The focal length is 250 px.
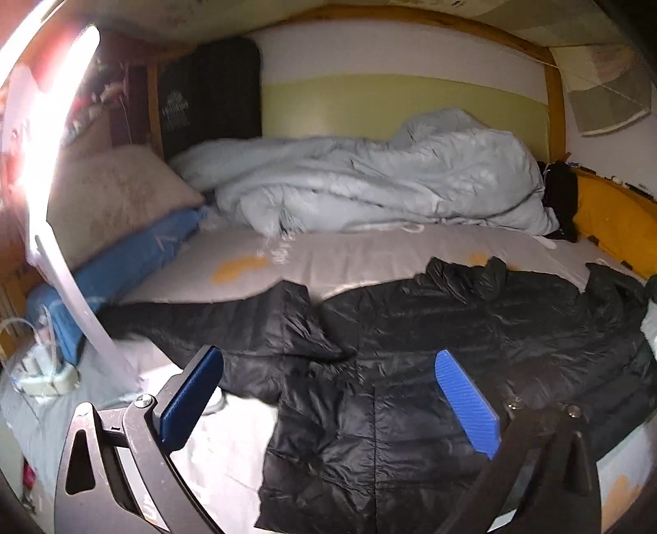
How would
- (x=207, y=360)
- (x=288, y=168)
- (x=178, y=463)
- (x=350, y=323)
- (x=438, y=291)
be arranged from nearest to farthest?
(x=207, y=360)
(x=178, y=463)
(x=350, y=323)
(x=438, y=291)
(x=288, y=168)

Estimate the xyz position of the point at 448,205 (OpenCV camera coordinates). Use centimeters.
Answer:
(33.9, -19.2, 63.2)

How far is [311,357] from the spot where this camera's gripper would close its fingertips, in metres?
0.167

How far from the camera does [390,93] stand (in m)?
0.831

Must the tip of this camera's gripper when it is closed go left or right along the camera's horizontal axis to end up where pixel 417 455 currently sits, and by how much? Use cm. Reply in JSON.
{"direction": "right", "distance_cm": 8.5}

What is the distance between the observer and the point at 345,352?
0.304 metres

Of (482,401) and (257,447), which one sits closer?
(482,401)

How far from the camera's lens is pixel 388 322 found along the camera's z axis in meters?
0.352

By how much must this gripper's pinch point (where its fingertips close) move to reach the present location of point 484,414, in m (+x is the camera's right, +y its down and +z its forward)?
(0.052, 0.011, -0.069)

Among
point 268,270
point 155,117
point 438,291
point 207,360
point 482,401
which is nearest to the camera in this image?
point 482,401

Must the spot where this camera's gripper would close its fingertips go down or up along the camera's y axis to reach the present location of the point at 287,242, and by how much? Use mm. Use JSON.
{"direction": "up", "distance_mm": 117}

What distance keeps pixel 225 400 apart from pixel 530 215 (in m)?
0.902

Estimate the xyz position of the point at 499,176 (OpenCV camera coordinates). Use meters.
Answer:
(0.514, -0.292, 0.582)

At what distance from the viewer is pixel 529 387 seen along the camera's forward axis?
0.201 meters

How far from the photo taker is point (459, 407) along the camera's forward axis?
3.05 inches

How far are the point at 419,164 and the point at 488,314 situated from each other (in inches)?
21.13

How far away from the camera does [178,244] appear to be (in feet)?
2.301

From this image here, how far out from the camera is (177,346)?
0.957 feet

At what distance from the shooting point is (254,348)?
0.954ft

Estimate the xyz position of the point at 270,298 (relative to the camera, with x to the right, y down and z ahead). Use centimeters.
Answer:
(-8.3, 3.6, 36.4)

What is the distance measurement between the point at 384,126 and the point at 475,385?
1075 mm

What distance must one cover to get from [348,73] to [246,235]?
0.793 metres

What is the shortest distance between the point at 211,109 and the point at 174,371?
104.5 cm

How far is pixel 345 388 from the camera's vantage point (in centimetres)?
24.1

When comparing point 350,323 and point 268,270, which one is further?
point 268,270

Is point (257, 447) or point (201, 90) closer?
point (257, 447)

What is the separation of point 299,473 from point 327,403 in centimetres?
7.3
